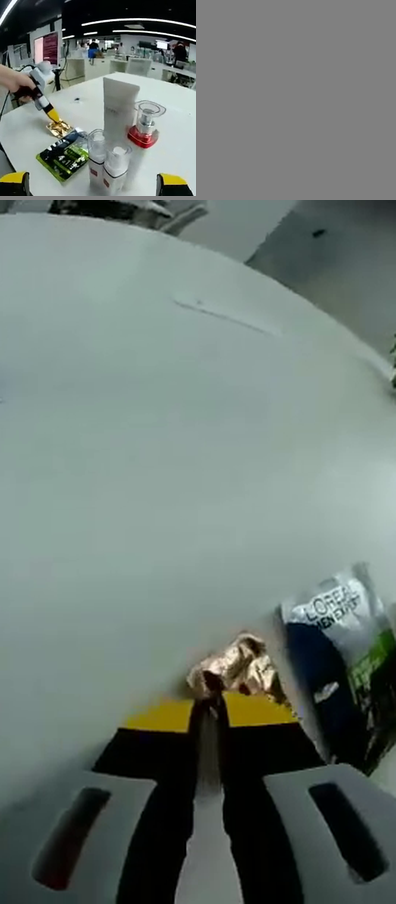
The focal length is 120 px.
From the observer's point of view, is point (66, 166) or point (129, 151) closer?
point (129, 151)

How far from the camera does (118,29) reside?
16.671 ft

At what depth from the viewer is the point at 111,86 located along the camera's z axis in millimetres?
176

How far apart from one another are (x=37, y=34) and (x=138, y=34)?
4.213 metres

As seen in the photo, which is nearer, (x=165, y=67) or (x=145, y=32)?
(x=165, y=67)

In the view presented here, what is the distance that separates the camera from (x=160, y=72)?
219.2cm

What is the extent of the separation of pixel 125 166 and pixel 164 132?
282mm

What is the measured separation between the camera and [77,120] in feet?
1.393

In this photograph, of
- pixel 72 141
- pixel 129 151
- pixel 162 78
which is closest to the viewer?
pixel 129 151

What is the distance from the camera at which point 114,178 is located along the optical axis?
0.139 metres

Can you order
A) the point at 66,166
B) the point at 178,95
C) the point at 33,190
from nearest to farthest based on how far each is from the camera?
the point at 33,190 → the point at 66,166 → the point at 178,95

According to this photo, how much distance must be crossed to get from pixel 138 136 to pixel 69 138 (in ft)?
0.760

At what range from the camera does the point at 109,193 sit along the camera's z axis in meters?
0.160

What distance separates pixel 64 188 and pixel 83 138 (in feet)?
0.506

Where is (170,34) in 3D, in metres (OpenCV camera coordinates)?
(3.263, -2.959, 4.333)

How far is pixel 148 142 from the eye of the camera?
5.48 inches

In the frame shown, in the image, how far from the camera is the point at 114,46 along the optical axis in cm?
539.3

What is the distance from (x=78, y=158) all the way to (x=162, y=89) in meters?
0.763

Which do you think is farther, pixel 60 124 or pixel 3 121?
pixel 3 121

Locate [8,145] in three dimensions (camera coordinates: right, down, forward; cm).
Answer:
(-27.6, 13.6, 28.7)

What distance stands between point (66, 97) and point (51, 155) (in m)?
0.387

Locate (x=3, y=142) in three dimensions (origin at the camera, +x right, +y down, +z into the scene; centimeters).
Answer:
(-30.7, 13.3, 29.4)

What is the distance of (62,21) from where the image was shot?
4482 millimetres
